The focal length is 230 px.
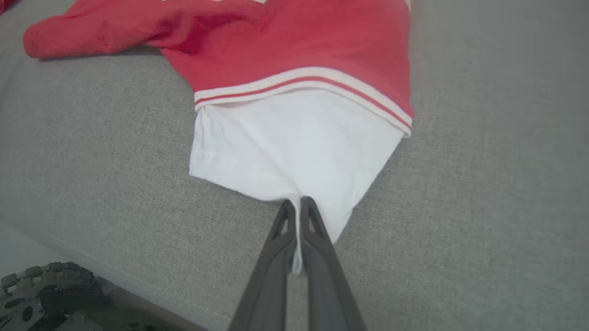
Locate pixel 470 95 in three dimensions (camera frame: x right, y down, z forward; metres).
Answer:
(0.127, -0.063, 0.159)

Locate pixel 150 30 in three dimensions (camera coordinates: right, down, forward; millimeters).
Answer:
(-117, -125, 181)

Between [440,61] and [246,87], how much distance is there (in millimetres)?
149

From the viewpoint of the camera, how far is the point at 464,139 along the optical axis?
0.493 ft

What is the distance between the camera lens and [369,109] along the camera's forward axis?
12.9cm

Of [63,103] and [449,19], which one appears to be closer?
[449,19]

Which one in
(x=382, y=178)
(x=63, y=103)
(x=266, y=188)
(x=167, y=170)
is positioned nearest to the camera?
(x=266, y=188)

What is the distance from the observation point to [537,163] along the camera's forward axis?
0.457 ft

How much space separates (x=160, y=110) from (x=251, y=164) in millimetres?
114

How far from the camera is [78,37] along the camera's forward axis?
216 mm

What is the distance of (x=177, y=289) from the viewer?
14.9cm

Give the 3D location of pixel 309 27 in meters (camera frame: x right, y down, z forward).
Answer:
(0.010, -0.103, 0.148)

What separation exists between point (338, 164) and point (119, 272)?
0.559 ft

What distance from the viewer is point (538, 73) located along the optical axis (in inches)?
6.32

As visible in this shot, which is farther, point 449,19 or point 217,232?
point 449,19

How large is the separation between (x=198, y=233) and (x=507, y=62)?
263 mm

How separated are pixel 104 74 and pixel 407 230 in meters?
0.295

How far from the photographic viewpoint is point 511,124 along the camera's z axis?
0.149m

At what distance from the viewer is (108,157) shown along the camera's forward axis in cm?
18.4

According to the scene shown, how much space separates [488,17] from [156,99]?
0.294 meters

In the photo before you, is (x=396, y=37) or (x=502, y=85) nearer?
(x=396, y=37)

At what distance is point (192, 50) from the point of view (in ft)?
0.598

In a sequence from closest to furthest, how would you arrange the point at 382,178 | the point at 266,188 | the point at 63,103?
1. the point at 266,188
2. the point at 382,178
3. the point at 63,103
